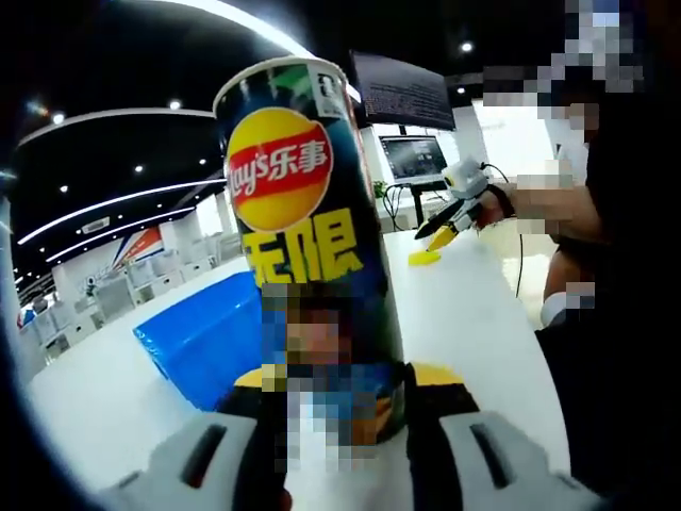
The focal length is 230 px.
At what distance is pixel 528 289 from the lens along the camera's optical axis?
1.387 meters

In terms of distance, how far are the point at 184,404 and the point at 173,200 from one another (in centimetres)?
655.9

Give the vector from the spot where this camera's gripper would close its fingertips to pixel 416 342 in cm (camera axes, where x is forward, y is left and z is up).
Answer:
(8.3, -7.0, -3.3)

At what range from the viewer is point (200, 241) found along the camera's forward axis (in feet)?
7.182

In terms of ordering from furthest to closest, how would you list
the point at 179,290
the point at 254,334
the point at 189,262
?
the point at 189,262
the point at 179,290
the point at 254,334

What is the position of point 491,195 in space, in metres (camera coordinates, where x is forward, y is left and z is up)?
(0.351, -0.268, 0.120)

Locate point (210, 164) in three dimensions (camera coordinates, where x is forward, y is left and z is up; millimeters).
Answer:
(4074, 3178, 2159)

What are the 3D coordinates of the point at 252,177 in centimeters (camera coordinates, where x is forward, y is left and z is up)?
(6.9, 3.3, 2.8)

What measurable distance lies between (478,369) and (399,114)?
3.203ft

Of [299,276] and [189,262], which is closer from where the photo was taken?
[299,276]

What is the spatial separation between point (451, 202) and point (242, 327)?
0.427 metres

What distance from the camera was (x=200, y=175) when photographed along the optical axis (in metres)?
4.340

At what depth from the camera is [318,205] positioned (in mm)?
73

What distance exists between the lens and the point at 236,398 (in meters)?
0.071

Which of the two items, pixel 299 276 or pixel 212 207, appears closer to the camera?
pixel 299 276

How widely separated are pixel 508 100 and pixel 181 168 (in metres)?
6.989

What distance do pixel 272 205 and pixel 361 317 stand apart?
0.051m

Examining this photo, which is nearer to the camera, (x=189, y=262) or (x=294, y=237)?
(x=294, y=237)

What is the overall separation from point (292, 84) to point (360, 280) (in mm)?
77

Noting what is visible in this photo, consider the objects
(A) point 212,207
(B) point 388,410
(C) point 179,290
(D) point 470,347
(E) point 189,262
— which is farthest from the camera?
(A) point 212,207

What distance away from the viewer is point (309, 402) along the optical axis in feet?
0.248

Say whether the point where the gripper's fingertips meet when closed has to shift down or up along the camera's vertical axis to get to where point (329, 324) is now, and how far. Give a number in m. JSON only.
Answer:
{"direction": "up", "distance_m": 0.027}

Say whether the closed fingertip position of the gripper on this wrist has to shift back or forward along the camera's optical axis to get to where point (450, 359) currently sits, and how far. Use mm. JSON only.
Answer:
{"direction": "forward", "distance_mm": 44}

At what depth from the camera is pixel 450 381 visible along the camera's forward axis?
80 mm

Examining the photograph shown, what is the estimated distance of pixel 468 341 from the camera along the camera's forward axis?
0.183 metres

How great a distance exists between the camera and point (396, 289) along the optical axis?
0.347 metres

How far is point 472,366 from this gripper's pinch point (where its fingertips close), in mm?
115
